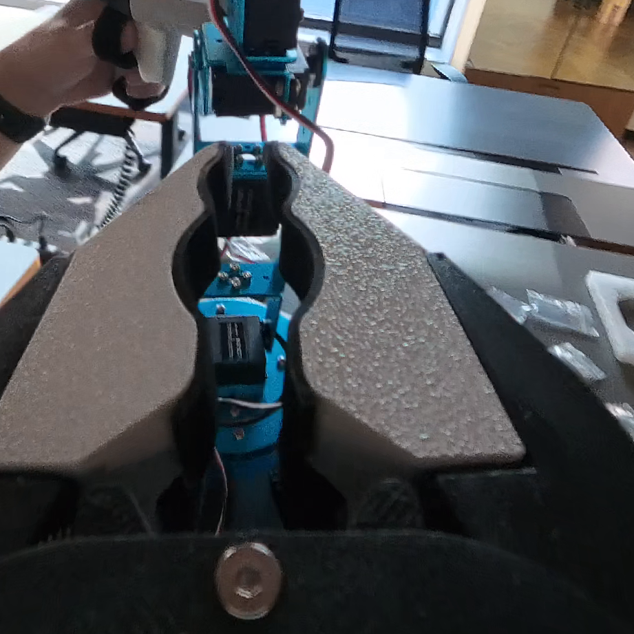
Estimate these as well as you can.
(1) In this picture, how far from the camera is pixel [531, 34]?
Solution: Roughly 280.0 cm
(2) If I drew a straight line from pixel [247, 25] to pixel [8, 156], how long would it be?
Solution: Roughly 26.3 cm
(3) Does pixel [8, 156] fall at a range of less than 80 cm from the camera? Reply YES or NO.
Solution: YES
